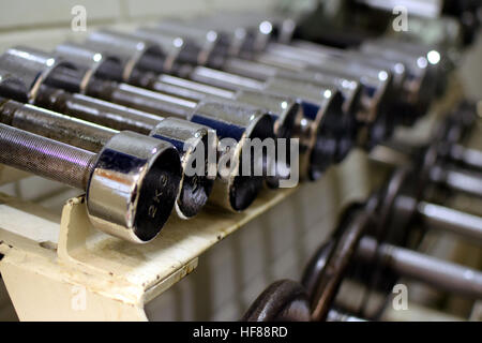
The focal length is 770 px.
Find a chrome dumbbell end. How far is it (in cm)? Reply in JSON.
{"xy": [133, 187], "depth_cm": 44.2}
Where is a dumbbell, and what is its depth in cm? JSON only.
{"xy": [312, 110], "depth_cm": 58.9}
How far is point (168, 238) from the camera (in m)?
0.509
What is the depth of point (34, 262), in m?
0.474
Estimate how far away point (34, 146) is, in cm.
48.3
